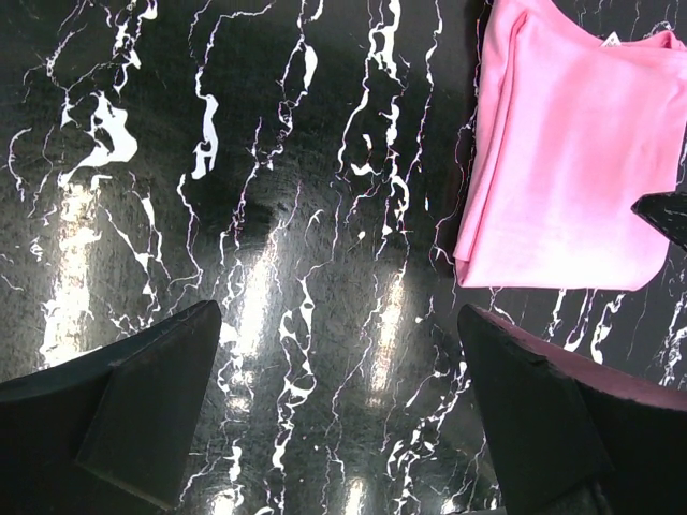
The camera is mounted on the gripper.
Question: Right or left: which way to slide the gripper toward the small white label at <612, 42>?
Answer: Right

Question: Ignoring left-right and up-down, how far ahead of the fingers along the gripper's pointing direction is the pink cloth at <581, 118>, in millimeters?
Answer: ~219 mm

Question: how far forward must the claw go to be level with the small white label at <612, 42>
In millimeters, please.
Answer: ~301 mm

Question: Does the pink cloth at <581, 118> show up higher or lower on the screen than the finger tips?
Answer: Higher

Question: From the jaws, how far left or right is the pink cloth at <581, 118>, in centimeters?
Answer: Right: 18.8 cm

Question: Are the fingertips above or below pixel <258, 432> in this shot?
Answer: Above

